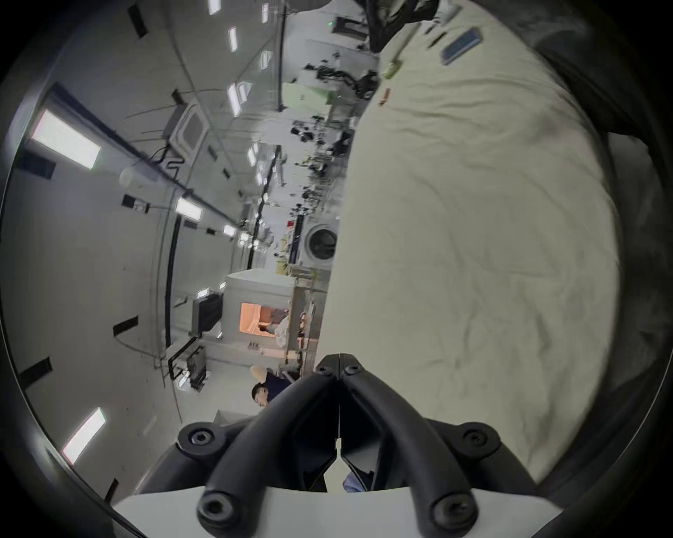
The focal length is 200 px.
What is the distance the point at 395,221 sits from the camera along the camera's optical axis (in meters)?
0.501

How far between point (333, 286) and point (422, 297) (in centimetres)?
70.8

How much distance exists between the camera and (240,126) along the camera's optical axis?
220.47 inches

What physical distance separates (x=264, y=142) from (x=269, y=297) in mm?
5978

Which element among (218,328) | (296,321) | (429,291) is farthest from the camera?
(218,328)

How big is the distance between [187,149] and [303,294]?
3577 millimetres

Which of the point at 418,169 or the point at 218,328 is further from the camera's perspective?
the point at 218,328

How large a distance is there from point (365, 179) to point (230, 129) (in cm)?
791.5

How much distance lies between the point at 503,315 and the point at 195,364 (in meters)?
7.040

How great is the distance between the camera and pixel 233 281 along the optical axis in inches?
261.48

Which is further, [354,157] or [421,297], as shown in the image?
[354,157]

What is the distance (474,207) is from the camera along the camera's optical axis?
25.3 centimetres

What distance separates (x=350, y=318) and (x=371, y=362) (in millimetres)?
236

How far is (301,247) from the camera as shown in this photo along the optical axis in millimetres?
2200

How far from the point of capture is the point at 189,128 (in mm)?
2380

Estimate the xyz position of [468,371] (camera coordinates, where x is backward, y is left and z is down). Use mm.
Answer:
(-212, -182, 140)

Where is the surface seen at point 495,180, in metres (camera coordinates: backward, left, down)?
(-0.212, -0.233, -0.132)

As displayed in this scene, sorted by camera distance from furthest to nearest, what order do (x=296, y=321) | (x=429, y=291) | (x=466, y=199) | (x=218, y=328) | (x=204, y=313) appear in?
(x=218, y=328) > (x=204, y=313) > (x=296, y=321) > (x=429, y=291) > (x=466, y=199)

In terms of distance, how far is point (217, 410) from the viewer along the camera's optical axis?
3852 millimetres

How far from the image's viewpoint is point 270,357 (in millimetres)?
6163

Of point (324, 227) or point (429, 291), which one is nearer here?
point (429, 291)

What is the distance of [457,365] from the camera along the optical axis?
9.21 inches

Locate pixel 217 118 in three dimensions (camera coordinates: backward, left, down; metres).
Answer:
(-5.333, 4.644, -5.898)
